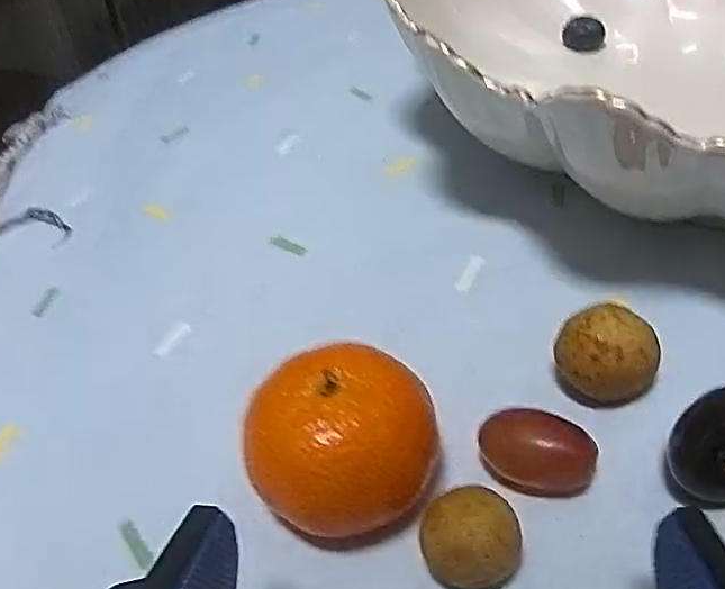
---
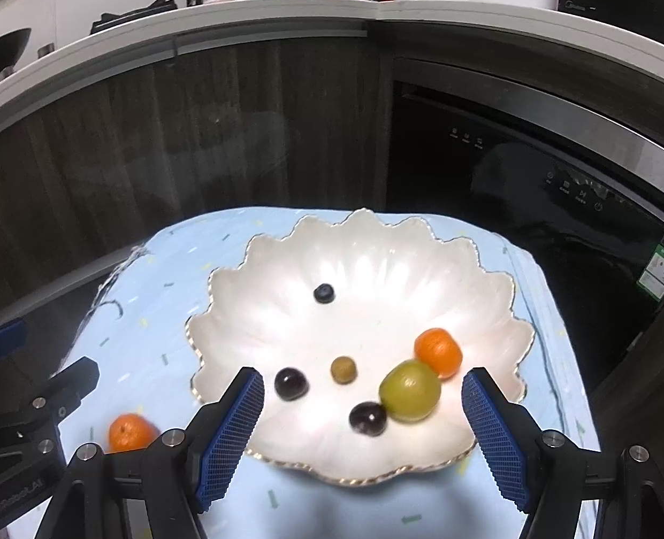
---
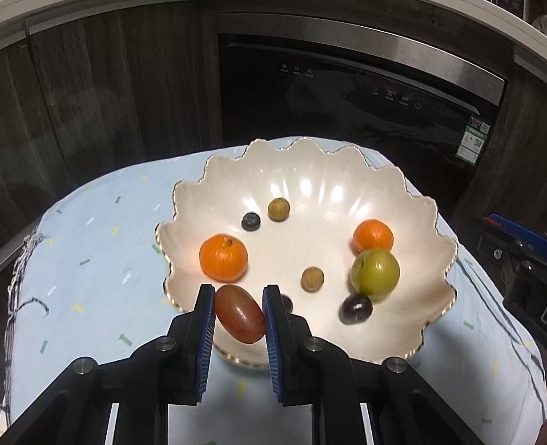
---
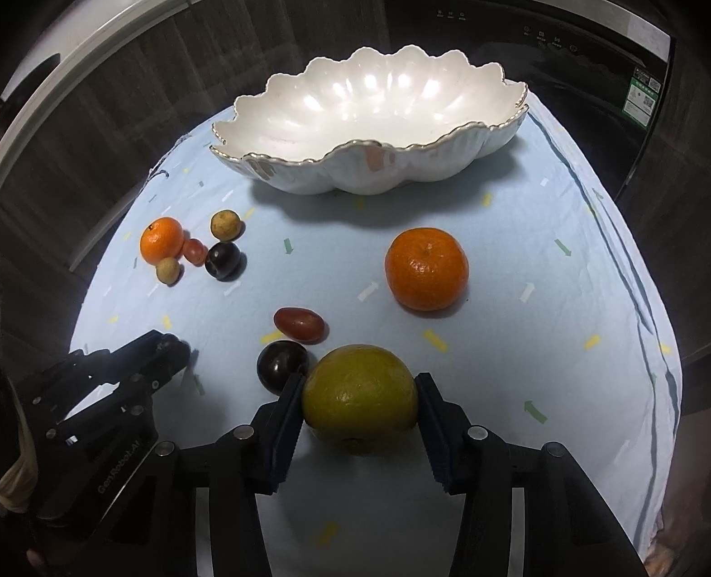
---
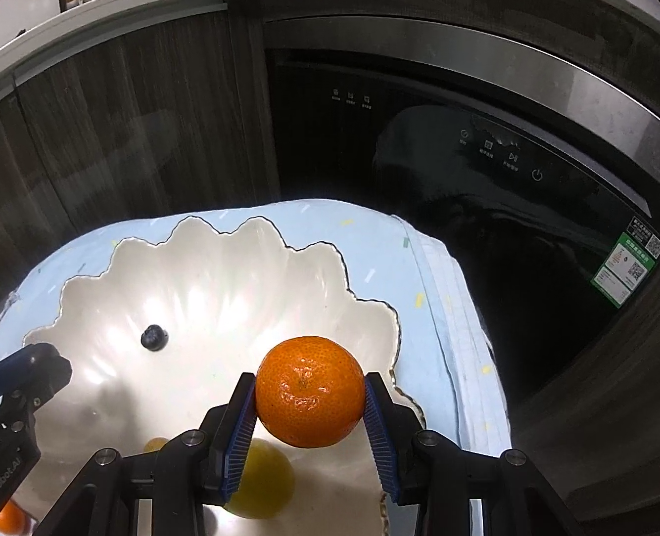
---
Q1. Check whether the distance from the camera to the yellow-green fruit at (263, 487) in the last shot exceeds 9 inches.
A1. No

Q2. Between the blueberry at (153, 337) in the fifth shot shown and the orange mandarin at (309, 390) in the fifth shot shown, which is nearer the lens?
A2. Of the orange mandarin at (309, 390) in the fifth shot shown and the blueberry at (153, 337) in the fifth shot shown, the camera is closer to the orange mandarin.

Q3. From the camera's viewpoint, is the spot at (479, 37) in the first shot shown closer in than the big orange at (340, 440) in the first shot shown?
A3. No

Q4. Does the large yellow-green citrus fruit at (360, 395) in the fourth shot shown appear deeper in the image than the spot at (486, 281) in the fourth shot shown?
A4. No

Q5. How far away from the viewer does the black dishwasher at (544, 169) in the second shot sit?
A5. Relative to the camera, the black dishwasher at (544, 169) in the second shot sits at a depth of 14.8 inches.

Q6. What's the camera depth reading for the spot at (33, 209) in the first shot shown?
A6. The depth of the spot at (33, 209) in the first shot shown is 11.4 inches.

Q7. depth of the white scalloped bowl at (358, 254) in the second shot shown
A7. The photo places the white scalloped bowl at (358, 254) in the second shot shown at a depth of 14.4 inches.

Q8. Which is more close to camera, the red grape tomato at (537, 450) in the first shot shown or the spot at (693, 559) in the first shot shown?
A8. Comparing how far the red grape tomato at (537, 450) in the first shot shown and the spot at (693, 559) in the first shot shown are from the camera, the nearer is the spot at (693, 559) in the first shot shown.

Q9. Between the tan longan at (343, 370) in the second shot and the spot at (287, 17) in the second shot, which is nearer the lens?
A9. Of the spot at (287, 17) in the second shot and the tan longan at (343, 370) in the second shot, the camera is closer to the tan longan at (343, 370) in the second shot.

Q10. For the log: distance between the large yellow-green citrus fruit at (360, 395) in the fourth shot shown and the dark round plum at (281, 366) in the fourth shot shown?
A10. Between the large yellow-green citrus fruit at (360, 395) in the fourth shot shown and the dark round plum at (281, 366) in the fourth shot shown, the distance is 2.1 inches.

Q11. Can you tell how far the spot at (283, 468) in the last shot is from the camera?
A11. The scene depth at the spot at (283, 468) in the last shot is 5.1 inches.

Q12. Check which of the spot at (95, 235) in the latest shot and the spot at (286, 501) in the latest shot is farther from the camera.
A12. Between the spot at (95, 235) in the latest shot and the spot at (286, 501) in the latest shot, the greater distance from the camera belongs to the spot at (95, 235) in the latest shot.

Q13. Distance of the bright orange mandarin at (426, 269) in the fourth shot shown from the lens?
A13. Along the camera's viewing axis, the bright orange mandarin at (426, 269) in the fourth shot shown is 5.1 inches out.

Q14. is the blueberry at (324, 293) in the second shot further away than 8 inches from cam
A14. Yes

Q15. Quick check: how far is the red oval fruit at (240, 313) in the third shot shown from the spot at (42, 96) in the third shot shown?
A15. The distance from the red oval fruit at (240, 313) in the third shot shown to the spot at (42, 96) in the third shot shown is 17.9 inches.

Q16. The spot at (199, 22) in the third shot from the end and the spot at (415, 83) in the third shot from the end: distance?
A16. The Euclidean distance from the spot at (199, 22) in the third shot from the end to the spot at (415, 83) in the third shot from the end measures 19.0 inches.

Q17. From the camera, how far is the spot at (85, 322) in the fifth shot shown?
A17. The spot at (85, 322) in the fifth shot shown appears at a camera distance of 7.6 inches.

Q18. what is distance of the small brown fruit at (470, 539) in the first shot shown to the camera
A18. The camera sees the small brown fruit at (470, 539) in the first shot shown at a depth of 5.3 inches.

